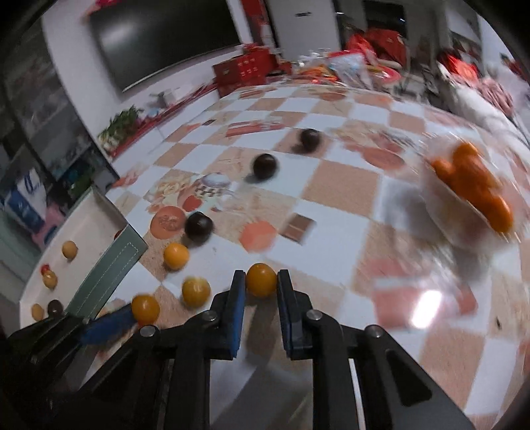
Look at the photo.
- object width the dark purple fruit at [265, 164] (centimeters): 2.4
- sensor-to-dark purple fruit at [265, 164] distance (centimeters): 19.0
